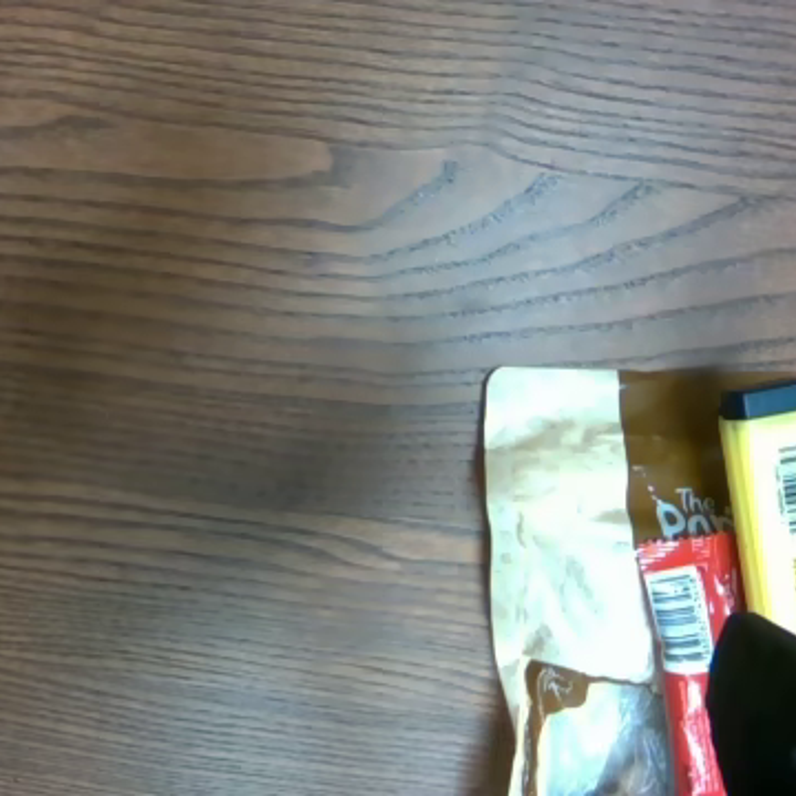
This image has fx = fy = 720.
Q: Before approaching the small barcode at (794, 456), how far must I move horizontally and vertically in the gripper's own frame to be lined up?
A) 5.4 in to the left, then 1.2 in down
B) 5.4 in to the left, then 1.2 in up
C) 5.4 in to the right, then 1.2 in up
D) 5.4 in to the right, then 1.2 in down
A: D
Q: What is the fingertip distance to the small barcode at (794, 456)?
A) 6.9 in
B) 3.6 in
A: A
